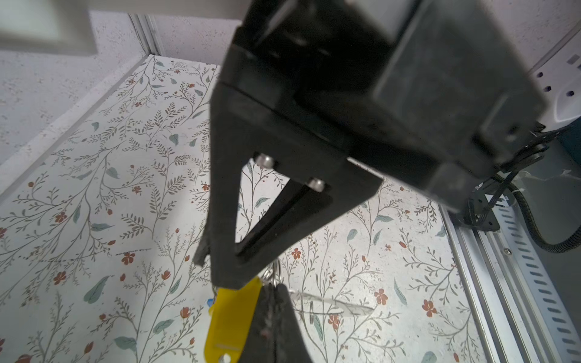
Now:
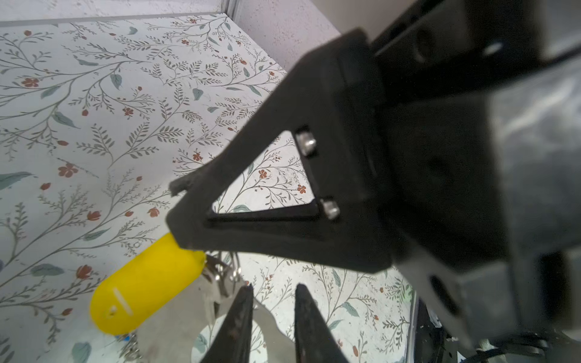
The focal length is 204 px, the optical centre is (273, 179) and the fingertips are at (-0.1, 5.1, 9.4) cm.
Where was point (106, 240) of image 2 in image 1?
[185, 284]
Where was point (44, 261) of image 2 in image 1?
[157, 321]
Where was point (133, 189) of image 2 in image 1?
[178, 240]
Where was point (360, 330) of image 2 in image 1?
[397, 228]
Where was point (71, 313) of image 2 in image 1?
[195, 340]
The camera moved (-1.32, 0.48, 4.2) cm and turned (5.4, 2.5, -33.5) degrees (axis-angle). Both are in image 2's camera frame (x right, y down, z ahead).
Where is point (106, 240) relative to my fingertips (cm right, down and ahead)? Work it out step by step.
Match in image 1: (185, 284)
Lens distortion: small, but non-square pixels can throw off triangulation
Depth ≈ 21.4 cm
Right of the camera ≈ -17.4 cm
Down from the camera ≈ 6.0 cm
From the fingertips = (right, down, depth) - fingertips = (-17.4, 6.0, 21.4) - (-0.1, 5.1, 9.4) = (-17.3, 0.9, 12.0) cm
Between the fingers? no
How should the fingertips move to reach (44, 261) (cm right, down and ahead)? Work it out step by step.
Match in image 1: (157, 321)
Lens distortion: small, but non-square pixels can throw off triangulation
Depth ≈ 18.8 cm
Right of the camera ≈ -21.2 cm
Down from the camera ≈ 7.1 cm
From the fingertips = (right, down, depth) - fingertips = (-21.2, 7.1, 18.8) - (-0.1, 5.1, 9.4) = (-21.1, 2.0, 9.4) cm
Between the fingers? no
